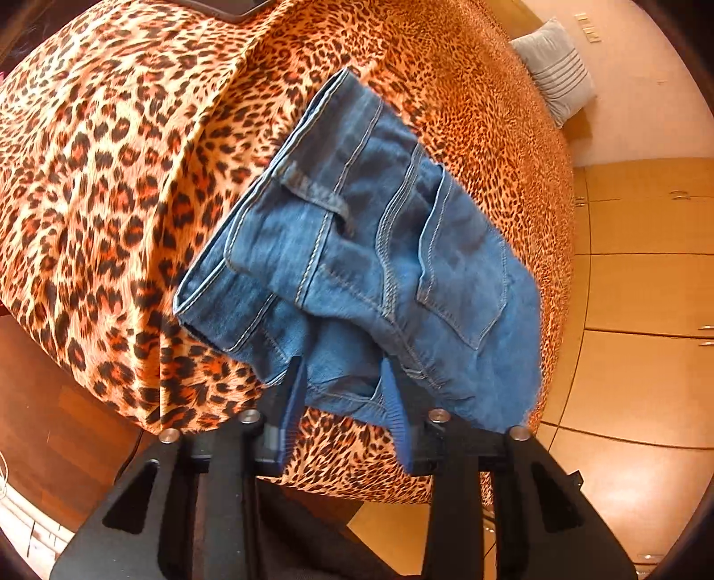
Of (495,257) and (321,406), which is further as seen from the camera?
(495,257)

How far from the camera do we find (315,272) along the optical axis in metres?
0.156

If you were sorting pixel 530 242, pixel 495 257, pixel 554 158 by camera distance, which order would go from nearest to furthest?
1. pixel 495 257
2. pixel 530 242
3. pixel 554 158

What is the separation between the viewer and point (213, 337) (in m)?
0.152

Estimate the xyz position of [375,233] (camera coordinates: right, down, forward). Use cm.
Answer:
(2.1, -4.3, 19.1)

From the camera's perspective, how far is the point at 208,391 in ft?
0.536

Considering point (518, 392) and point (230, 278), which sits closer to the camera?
point (230, 278)

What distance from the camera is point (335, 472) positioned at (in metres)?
0.223

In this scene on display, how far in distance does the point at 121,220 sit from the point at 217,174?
7.1cm

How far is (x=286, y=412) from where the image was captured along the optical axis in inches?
3.23

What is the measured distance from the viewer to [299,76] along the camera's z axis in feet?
0.575

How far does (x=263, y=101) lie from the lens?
0.540ft

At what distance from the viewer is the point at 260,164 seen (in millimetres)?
168

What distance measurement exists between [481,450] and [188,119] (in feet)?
0.763

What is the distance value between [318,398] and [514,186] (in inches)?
18.09

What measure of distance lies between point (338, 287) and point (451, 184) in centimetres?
16.7

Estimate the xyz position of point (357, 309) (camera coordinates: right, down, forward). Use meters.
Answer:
(0.007, 0.010, 0.172)
